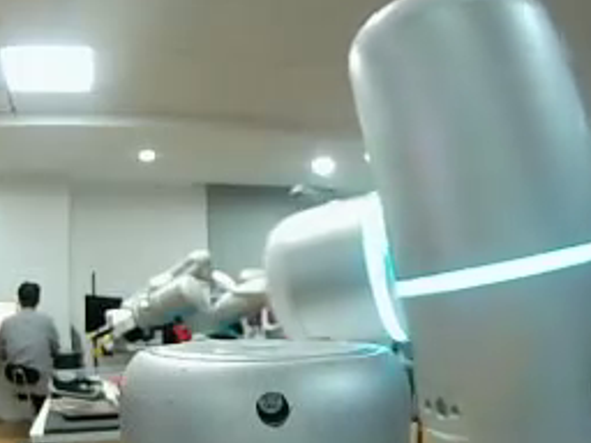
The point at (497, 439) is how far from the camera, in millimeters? ~149 mm
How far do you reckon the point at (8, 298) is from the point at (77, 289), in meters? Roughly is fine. ~0.72 m
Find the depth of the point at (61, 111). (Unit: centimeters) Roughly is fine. ~345 cm
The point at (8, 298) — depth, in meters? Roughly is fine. ~4.12 m
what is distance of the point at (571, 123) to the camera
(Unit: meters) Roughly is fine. ~0.16 m
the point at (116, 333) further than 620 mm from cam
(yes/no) yes
